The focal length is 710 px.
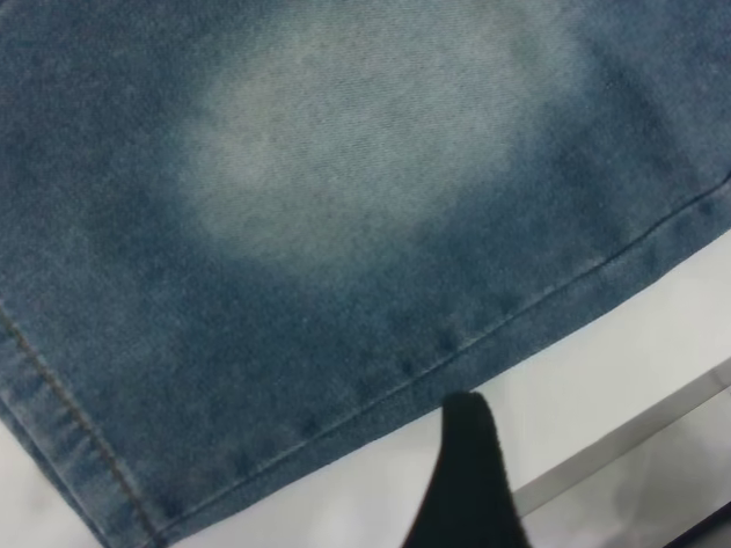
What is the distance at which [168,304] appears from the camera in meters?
0.230

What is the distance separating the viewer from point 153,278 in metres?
0.229

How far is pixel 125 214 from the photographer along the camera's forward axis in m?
0.227

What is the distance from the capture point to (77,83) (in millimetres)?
223

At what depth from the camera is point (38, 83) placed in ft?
0.725

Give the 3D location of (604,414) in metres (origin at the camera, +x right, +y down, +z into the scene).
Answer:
(0.086, 0.051, 0.257)

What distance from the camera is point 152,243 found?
9.00 inches

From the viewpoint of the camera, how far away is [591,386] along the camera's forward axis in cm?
25.6

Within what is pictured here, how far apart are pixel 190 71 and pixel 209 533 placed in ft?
0.496

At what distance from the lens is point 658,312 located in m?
0.258

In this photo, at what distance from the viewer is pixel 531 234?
0.245m

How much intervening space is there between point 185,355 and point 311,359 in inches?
1.59

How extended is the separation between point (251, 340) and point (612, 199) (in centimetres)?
13.3

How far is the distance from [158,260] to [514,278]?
0.120 metres

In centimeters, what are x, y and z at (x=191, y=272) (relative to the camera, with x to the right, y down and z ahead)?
(-5.6, 0.0, 23.1)

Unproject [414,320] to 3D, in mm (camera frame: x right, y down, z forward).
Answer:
(17, 16, 240)

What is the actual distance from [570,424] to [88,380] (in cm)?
16.5
